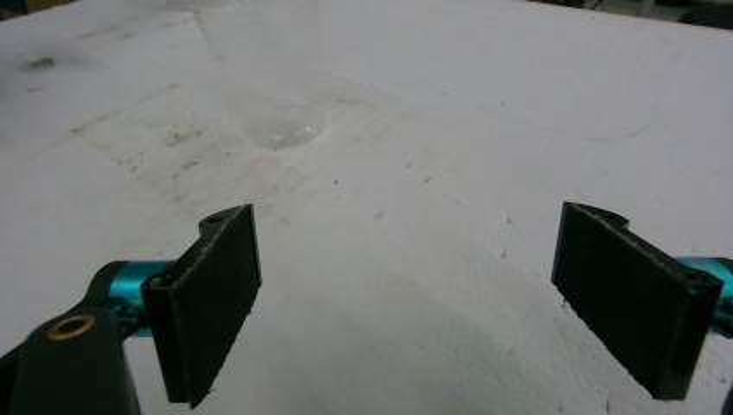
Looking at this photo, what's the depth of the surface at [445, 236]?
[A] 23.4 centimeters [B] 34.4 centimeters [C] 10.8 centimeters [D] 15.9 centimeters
D
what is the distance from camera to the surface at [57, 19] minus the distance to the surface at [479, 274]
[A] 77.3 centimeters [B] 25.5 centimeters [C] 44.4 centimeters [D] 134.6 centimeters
B
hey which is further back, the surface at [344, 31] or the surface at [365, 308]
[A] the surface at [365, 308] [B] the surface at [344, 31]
B
